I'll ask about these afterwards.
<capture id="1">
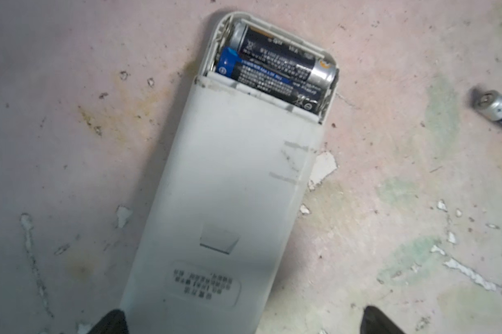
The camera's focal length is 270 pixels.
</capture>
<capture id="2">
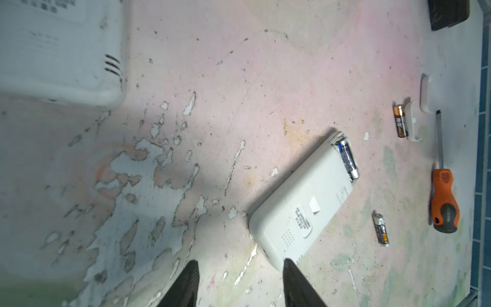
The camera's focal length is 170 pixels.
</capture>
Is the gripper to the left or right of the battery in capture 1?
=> Left
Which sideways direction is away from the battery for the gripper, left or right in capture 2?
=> Left
